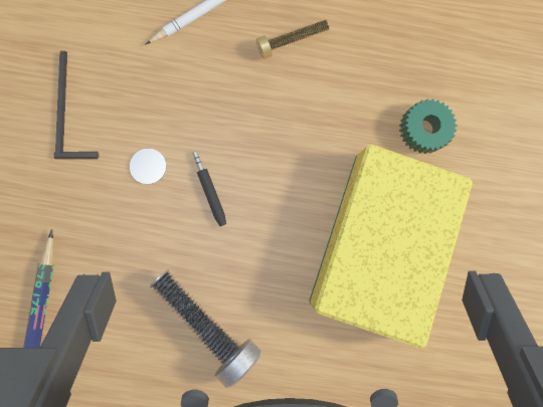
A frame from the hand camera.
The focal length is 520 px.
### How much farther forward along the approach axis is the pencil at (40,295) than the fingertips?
13.1 centimeters

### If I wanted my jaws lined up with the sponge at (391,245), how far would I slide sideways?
right by 6.3 centimeters

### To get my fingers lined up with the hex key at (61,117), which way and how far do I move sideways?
left by 15.3 centimeters

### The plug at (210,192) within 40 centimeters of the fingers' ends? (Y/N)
Y

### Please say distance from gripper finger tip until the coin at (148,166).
22.5 centimeters

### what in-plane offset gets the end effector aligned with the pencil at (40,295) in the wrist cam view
left by 15.7 centimeters, down by 13.0 centimeters

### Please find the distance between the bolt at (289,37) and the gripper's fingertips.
24.4 centimeters

